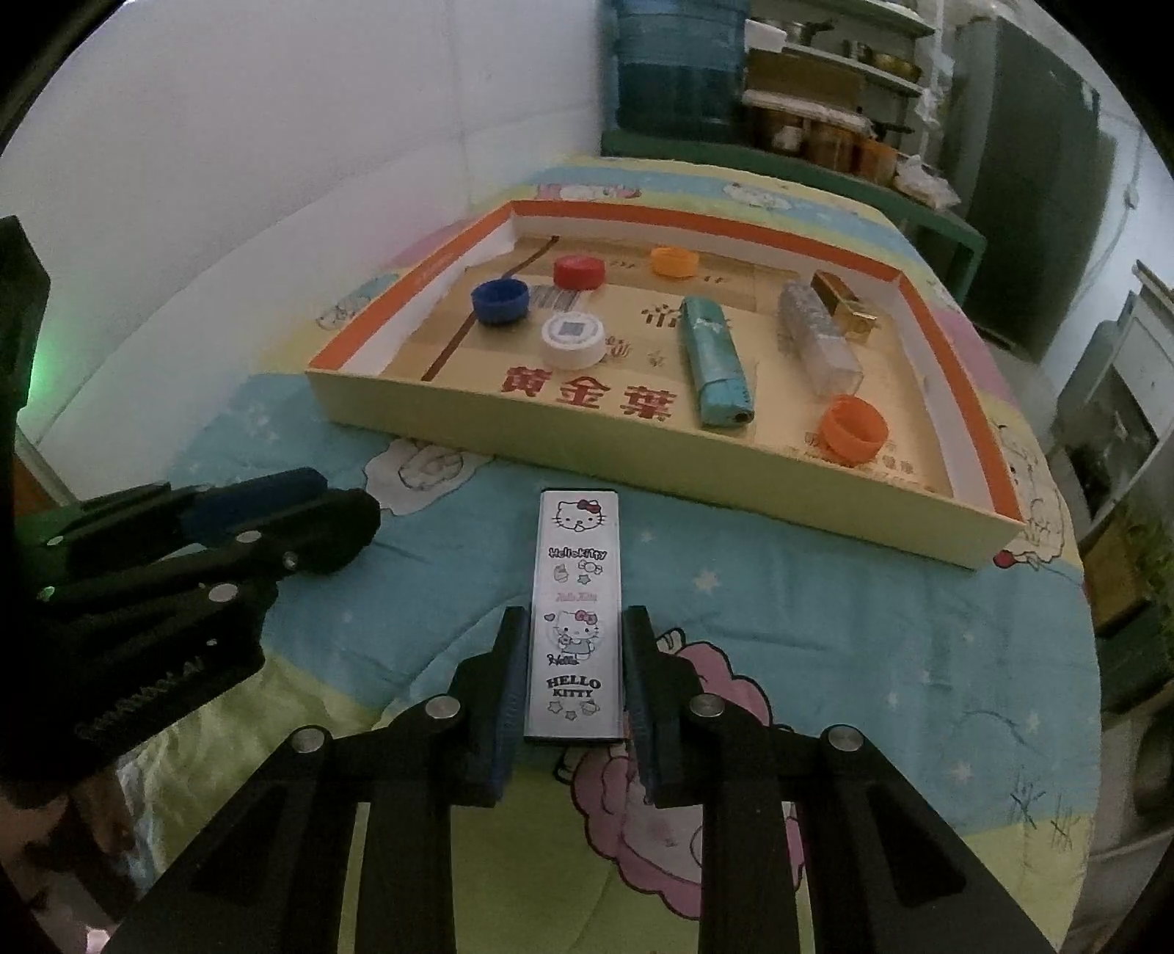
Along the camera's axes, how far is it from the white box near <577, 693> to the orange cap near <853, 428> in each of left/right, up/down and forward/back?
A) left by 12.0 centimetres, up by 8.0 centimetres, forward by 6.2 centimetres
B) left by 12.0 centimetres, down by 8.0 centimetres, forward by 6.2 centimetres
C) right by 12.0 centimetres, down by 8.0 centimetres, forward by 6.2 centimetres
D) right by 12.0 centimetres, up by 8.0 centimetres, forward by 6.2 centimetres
D) right by 12.0 centimetres, up by 8.0 centimetres, forward by 6.2 centimetres
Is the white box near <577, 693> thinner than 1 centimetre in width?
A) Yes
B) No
B) No
